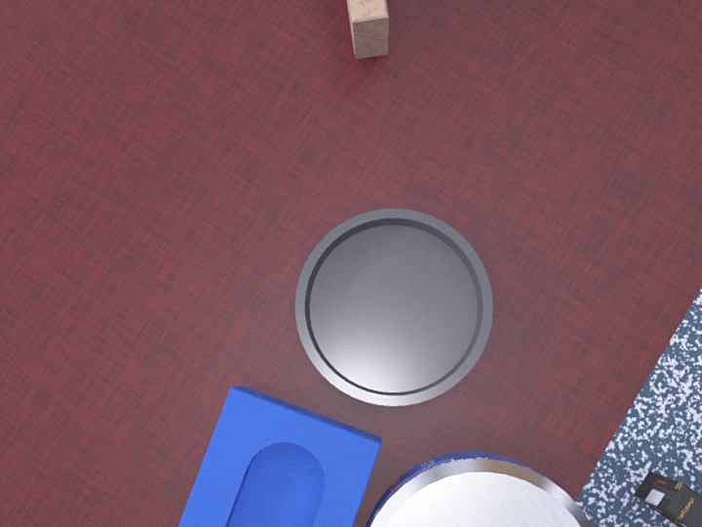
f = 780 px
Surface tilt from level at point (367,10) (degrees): 0°
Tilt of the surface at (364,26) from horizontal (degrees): 90°
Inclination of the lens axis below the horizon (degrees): 82°
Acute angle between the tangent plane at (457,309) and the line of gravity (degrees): 90°
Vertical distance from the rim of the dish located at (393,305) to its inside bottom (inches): 0.3 inches
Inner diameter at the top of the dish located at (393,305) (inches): 2.7 inches
